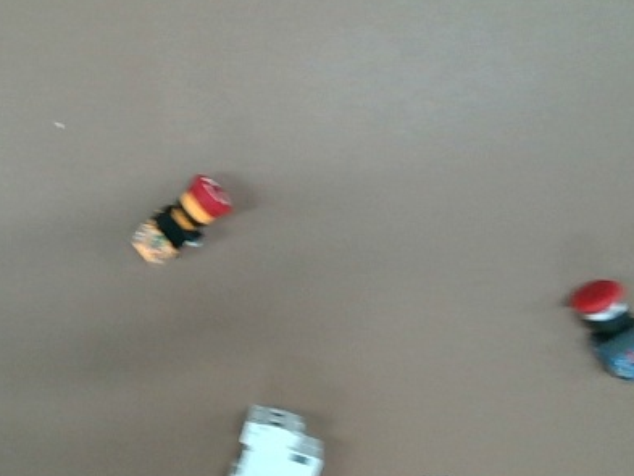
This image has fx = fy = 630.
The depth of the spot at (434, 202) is 20 inches.
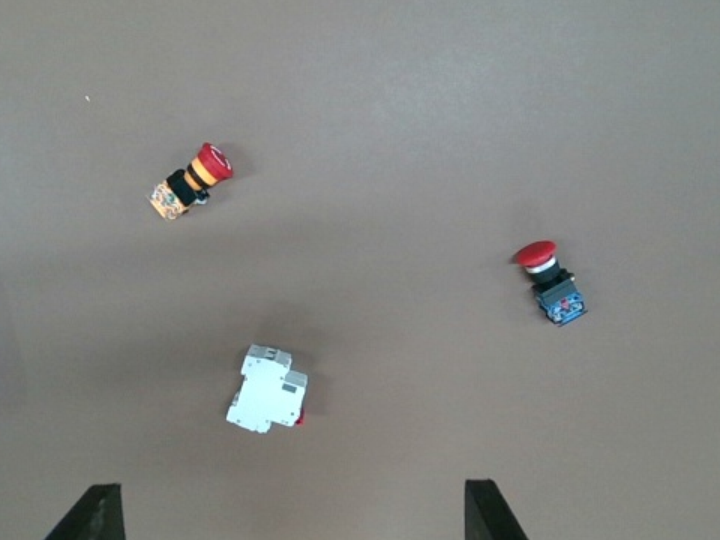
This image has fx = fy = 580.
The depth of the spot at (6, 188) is 22 inches.
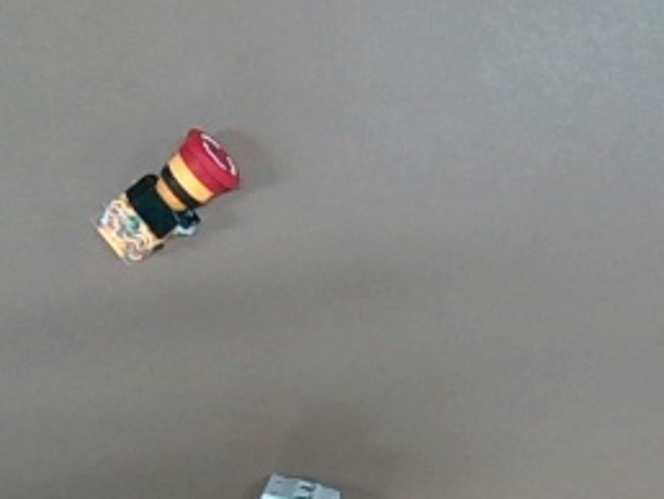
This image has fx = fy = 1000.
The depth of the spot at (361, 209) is 22 inches.
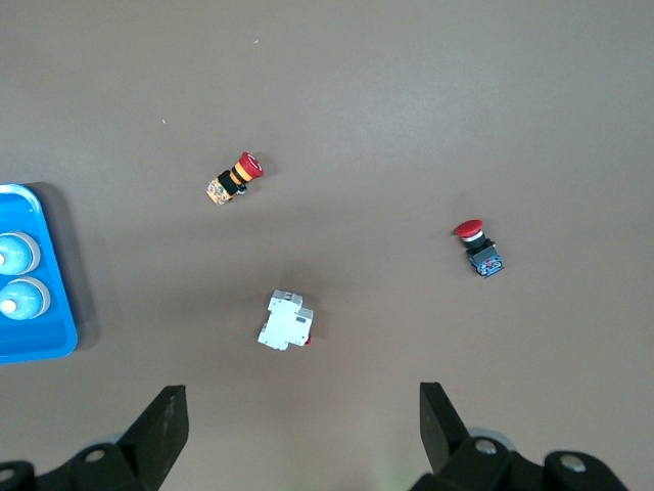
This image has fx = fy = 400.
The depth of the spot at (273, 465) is 26 inches.
